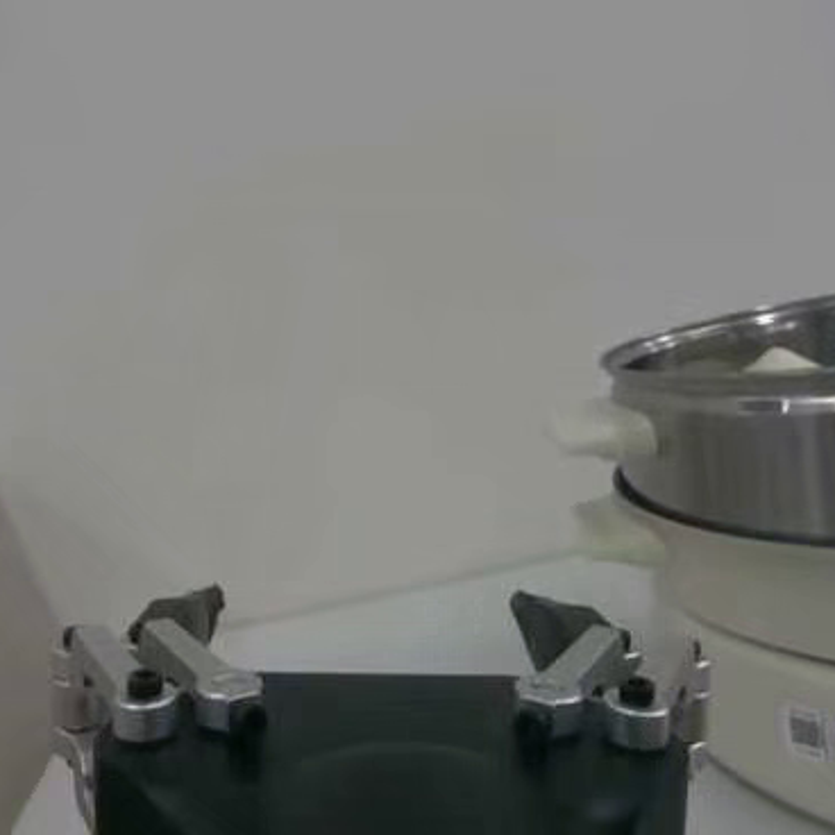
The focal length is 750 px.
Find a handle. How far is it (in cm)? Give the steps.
Position in the image: (602, 429)
Edge pixels: (550, 428), (652, 428)
Size in the image = 652 - 550 = 102 px
Actual size: about 5.4 cm
Depth = focal length * actual size / size in the image = 750 * 5.4 / 102 = 39.7 cm
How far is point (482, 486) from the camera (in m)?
0.698
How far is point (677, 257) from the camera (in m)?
0.665
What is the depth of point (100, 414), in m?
0.679
